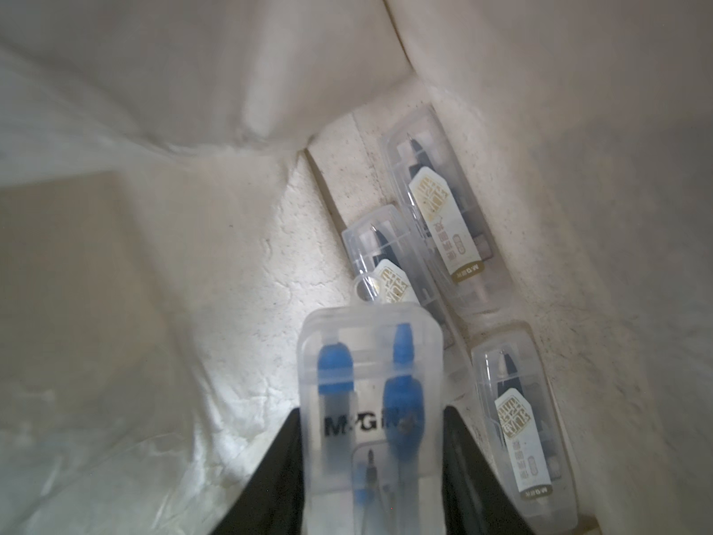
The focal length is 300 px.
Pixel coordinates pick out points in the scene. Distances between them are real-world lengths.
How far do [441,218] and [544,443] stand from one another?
0.493 feet

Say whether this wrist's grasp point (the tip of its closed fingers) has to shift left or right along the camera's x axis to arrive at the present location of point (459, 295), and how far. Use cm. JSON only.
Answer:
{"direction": "right", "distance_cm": 5.9}

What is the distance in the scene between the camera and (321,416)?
74mm

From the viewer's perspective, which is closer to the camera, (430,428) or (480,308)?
(430,428)

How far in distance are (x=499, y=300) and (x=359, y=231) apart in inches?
3.82

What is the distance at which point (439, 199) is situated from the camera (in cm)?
17.8

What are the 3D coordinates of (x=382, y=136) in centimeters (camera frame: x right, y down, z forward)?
(1.7, -7.9, 19.3)

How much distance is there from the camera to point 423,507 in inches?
2.99

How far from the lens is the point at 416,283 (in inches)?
7.42

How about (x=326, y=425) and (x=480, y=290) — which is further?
(x=480, y=290)

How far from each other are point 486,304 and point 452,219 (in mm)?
55

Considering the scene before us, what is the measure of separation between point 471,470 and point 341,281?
5.41 inches

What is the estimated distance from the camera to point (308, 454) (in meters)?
0.078

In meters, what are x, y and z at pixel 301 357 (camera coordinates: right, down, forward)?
(-0.013, 0.020, 0.075)

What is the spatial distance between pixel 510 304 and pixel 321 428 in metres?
0.152

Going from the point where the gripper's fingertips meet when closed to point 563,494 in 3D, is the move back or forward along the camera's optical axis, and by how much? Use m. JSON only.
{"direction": "forward", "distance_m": 0.092}

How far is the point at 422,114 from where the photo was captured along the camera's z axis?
0.180 meters

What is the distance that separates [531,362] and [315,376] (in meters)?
0.167

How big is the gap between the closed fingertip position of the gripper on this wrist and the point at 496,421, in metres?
0.131

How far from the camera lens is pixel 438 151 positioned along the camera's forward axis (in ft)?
0.580

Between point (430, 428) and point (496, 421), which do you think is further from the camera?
point (496, 421)

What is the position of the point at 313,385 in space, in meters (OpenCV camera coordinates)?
(-0.010, 0.027, 0.074)

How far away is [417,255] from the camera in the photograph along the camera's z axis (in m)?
0.188

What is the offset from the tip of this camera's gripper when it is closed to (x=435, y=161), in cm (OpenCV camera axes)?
(4.2, -10.9, 8.1)

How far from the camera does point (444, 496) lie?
0.071 metres
